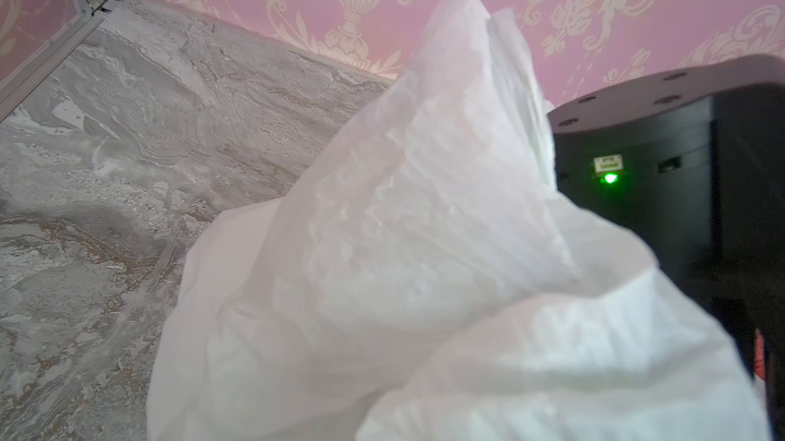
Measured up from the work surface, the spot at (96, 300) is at zero centimetres.
